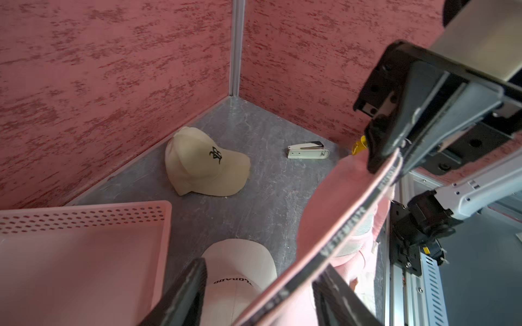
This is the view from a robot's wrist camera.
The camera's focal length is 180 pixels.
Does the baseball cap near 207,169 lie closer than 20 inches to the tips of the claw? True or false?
True.

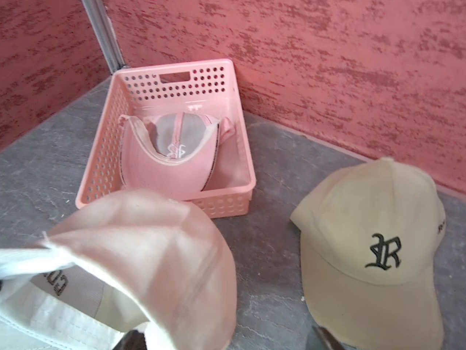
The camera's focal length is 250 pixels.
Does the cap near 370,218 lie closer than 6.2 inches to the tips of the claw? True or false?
False.

